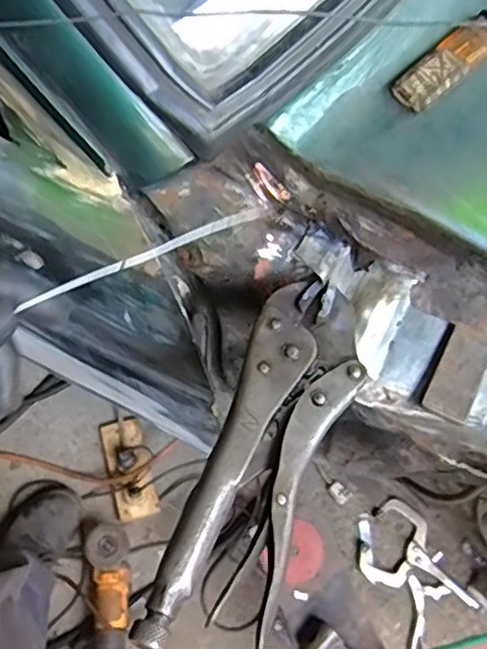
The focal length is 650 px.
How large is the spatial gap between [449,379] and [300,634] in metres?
0.705

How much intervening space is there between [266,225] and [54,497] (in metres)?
1.045

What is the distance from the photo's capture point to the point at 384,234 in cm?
38.0

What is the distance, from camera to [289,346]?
0.350m

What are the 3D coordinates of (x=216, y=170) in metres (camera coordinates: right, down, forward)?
(-0.015, -0.087, 0.368)

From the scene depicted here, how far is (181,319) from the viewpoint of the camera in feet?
1.265

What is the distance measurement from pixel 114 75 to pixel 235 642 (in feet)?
3.796

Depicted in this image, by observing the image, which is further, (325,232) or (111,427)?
(111,427)

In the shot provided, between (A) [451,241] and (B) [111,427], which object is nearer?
(A) [451,241]

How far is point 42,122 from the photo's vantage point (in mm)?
360

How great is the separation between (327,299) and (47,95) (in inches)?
7.42

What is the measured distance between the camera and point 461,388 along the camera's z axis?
1.527 feet

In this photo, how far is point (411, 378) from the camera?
478 millimetres

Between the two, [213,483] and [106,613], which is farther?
[106,613]

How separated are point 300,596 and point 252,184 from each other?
84.7 cm

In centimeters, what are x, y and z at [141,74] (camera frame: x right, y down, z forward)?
(-5.2, -12.7, 32.8)

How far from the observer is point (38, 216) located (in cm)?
38.9

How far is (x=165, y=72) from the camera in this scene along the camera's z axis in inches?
13.12

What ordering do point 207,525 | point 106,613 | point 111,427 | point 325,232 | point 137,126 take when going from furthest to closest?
point 111,427, point 106,613, point 325,232, point 137,126, point 207,525

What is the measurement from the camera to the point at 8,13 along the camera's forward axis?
308mm

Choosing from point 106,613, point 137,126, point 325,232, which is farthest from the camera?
point 106,613

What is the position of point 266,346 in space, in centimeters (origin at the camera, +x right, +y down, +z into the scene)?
(1.2, 1.2, 34.8)

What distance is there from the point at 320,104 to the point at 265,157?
0.042 meters
